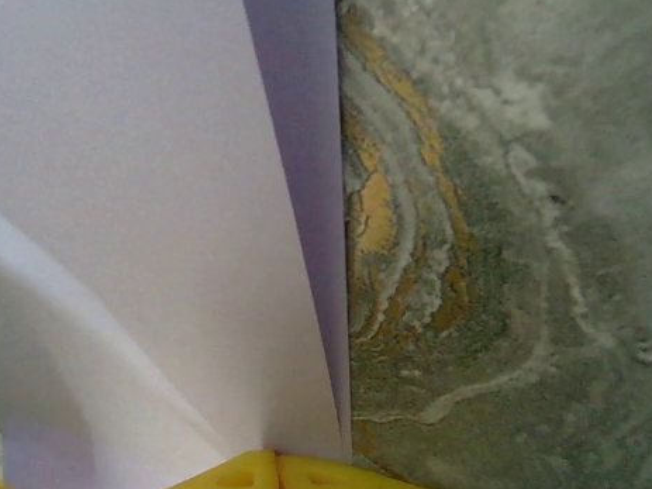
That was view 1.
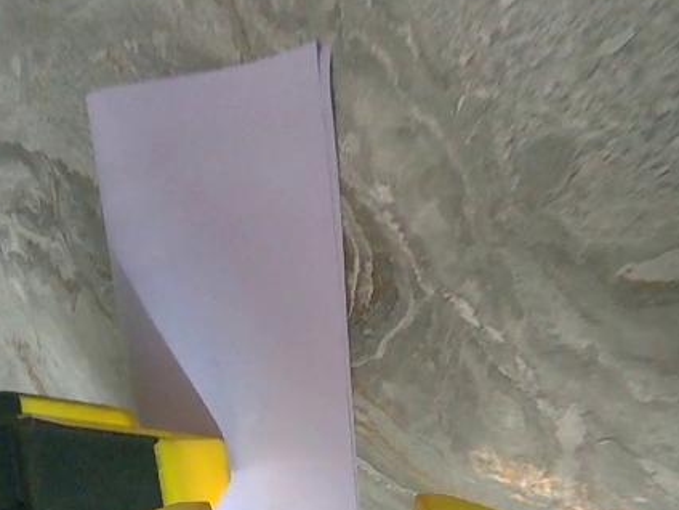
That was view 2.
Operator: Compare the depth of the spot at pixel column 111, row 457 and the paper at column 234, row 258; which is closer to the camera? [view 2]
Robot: The spot at pixel column 111, row 457
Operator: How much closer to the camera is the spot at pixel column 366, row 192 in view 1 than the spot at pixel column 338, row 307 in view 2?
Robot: 10.1 centimeters
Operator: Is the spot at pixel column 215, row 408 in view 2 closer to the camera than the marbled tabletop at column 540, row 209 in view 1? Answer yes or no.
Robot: No
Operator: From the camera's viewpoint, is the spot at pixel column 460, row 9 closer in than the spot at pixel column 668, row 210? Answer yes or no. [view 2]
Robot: No
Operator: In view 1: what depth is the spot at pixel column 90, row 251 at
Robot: 8.8 centimeters
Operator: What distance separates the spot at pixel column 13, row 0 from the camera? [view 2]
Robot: 28.0 centimeters
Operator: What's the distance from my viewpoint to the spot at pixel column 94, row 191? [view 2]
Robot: 25.0 centimeters
